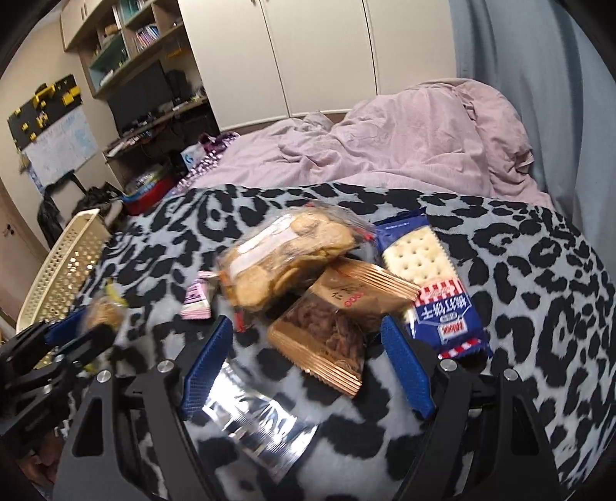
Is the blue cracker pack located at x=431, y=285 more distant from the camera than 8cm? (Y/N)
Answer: Y.
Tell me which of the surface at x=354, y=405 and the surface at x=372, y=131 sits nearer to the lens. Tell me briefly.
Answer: Pretty sure it's the surface at x=354, y=405.
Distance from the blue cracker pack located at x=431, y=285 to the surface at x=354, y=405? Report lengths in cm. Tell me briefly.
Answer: Straight line: 8.2cm.
